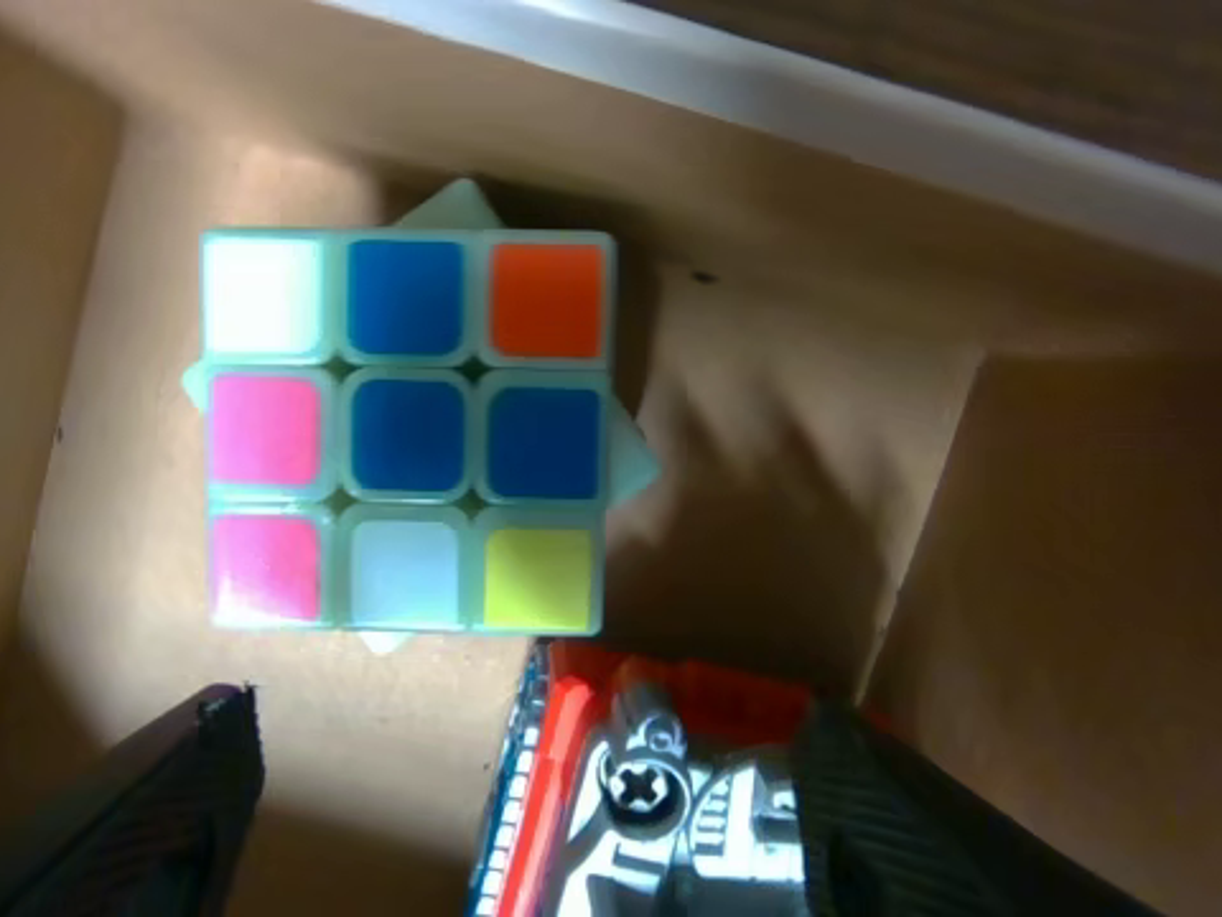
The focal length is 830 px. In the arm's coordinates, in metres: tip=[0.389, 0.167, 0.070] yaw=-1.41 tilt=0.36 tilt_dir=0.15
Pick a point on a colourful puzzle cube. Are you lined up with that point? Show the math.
Colourful puzzle cube: pixel (408, 345)
Spot straight below the gripper: (516, 593)
Gap right in the picture ≈ -0.015 m
Gap up in the picture ≈ 0.048 m
Picture right, in the arm's axes = (cos(yaw), sin(yaw)) = (cos(-1.41), sin(-1.41)) = (0.160, -0.987)
Picture up, in the arm's axes = (-sin(yaw), cos(yaw)) = (0.987, 0.160)
Move = gap right × picture right + gap up × picture up = -0.015 × (0.160, -0.987) + 0.048 × (0.987, 0.160) = (0.045, 0.022) m
New position = tip + move = (0.389, 0.167) + (0.045, 0.022) = (0.434, 0.189) m
Length of the move = √(0.045² + 0.022²) = 0.050 m
Lined up (within 0.02 m)? 0.050 ≥ 0.02, so no
